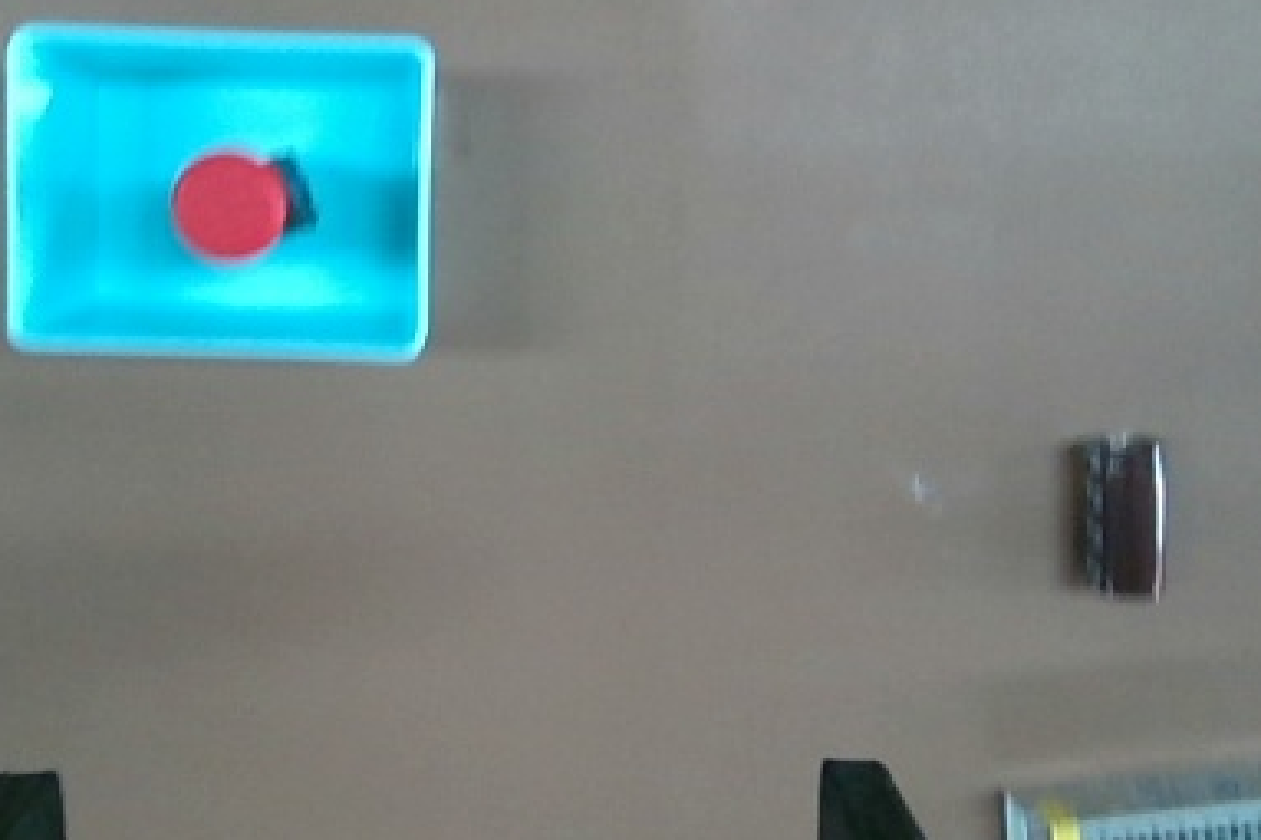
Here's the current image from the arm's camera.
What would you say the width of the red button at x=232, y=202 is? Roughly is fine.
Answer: About 4 cm.
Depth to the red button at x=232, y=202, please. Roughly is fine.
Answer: About 42 cm.
